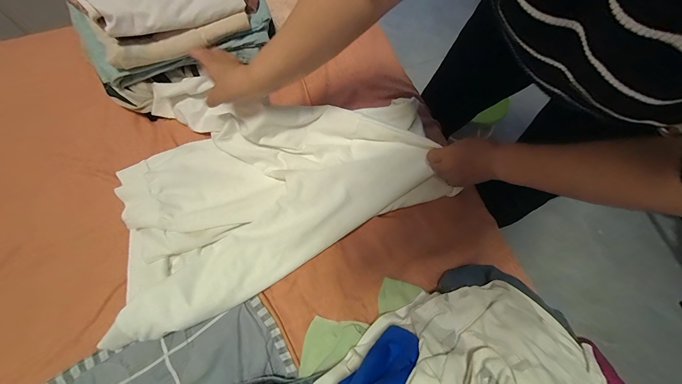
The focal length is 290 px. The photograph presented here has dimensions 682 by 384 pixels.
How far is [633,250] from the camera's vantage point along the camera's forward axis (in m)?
1.143

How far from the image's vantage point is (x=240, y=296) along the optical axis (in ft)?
1.442

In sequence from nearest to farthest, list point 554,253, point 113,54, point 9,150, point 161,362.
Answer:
point 161,362
point 113,54
point 9,150
point 554,253

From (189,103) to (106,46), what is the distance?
0.141 meters

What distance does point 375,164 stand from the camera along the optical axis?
530mm

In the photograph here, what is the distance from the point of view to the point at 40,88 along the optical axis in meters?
0.595

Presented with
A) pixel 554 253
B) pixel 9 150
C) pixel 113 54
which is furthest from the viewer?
pixel 554 253

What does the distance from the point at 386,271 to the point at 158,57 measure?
0.538m

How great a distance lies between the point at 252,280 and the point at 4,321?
1.271 feet

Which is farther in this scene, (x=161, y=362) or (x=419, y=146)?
(x=419, y=146)

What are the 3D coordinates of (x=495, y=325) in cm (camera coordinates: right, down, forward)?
(19.2, 16.5, 35.6)

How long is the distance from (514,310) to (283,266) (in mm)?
332

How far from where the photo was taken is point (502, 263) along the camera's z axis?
0.536 meters

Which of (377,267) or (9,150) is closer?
(377,267)

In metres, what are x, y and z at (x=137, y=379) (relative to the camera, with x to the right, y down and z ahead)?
(-0.292, 0.269, 0.412)

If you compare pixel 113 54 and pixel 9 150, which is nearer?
pixel 113 54

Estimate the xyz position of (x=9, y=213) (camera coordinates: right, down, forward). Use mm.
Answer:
(-602, 38, 521)

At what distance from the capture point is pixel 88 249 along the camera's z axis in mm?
485

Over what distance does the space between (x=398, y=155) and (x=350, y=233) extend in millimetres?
174

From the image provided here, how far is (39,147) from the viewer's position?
56.0cm

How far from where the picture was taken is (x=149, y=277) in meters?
0.451

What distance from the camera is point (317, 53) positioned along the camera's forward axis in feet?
1.288

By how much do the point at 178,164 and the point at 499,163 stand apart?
1.752ft
